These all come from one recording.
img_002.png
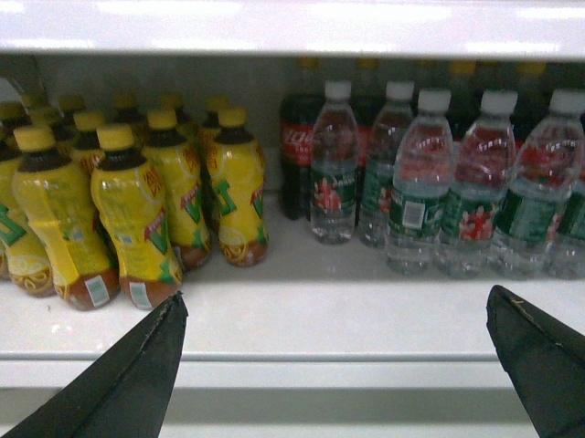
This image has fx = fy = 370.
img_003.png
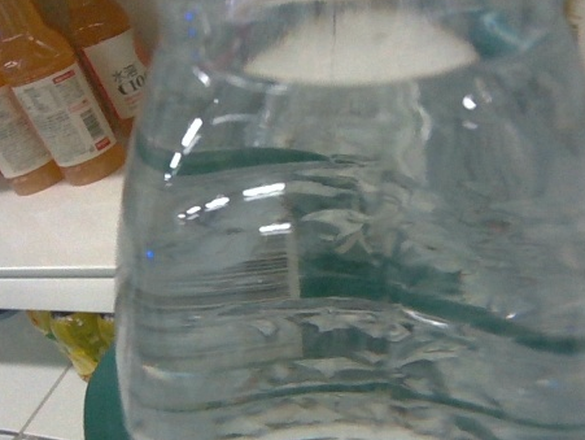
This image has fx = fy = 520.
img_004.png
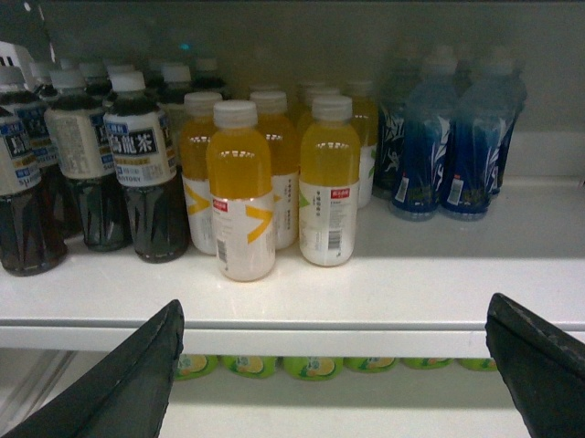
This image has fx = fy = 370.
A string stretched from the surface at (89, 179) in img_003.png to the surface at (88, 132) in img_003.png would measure 4.6 centimetres.
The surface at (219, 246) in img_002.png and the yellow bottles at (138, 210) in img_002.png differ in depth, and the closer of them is the yellow bottles at (138, 210) in img_002.png.
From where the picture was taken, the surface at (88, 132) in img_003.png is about 49.1 centimetres away.
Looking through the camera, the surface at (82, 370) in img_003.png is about 68.1 centimetres away.
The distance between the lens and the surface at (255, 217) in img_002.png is 45.2 centimetres.
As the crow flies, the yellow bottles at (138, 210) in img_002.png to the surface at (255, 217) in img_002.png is 14.3 centimetres.
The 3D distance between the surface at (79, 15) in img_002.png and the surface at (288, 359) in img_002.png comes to 32.0 centimetres.
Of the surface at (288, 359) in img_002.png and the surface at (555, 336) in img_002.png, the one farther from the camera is the surface at (288, 359) in img_002.png.
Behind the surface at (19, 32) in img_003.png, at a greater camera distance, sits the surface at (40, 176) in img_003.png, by 7.8 centimetres.
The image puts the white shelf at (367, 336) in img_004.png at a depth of 34.3 centimetres.
